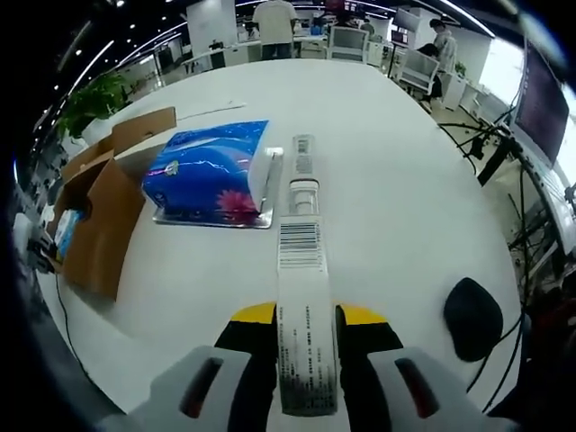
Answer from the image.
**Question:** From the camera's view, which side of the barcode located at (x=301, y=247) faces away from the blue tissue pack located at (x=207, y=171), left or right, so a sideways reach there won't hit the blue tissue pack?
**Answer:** right

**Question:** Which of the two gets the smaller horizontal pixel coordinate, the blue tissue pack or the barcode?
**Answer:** the blue tissue pack

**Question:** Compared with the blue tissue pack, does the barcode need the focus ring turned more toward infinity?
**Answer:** no

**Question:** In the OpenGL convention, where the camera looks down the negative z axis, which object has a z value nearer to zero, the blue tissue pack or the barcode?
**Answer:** the barcode

